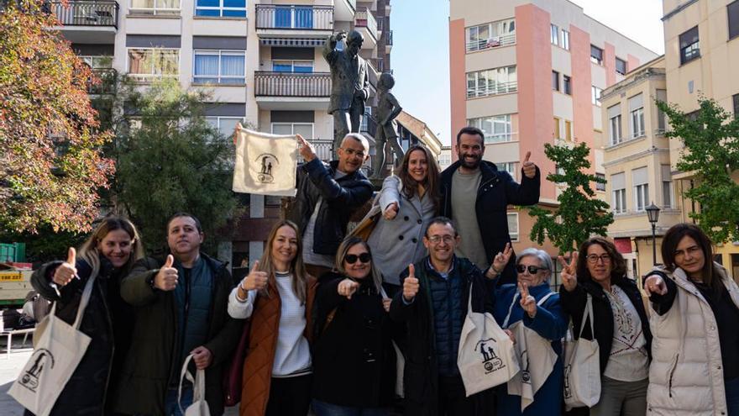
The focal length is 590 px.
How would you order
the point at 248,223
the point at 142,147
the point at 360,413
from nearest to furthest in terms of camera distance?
the point at 360,413
the point at 142,147
the point at 248,223

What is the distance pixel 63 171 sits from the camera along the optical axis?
53.3 feet

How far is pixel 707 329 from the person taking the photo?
11.9ft

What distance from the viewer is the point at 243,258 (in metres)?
27.3

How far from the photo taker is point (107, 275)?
3.68 meters

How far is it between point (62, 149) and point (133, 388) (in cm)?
1704

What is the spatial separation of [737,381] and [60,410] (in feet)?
13.3

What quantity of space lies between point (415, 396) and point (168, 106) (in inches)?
916

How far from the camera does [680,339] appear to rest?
3645mm

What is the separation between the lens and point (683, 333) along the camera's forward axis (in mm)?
3646

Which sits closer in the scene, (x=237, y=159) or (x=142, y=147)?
(x=237, y=159)

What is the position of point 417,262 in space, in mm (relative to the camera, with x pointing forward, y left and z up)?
(4266, -350, -395)

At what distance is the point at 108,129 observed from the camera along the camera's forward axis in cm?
2389

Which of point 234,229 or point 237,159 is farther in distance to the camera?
point 234,229

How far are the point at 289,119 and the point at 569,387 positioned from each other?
25801mm

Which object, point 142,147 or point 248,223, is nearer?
point 142,147

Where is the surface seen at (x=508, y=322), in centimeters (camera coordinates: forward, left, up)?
(391, -92, -76)

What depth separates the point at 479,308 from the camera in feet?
12.1

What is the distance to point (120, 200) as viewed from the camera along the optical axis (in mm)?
23047

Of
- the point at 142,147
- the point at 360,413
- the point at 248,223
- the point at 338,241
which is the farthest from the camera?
the point at 248,223

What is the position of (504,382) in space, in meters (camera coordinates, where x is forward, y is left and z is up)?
(3.64, -0.83, -1.08)

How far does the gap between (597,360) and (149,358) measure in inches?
111

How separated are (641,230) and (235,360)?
27750 millimetres
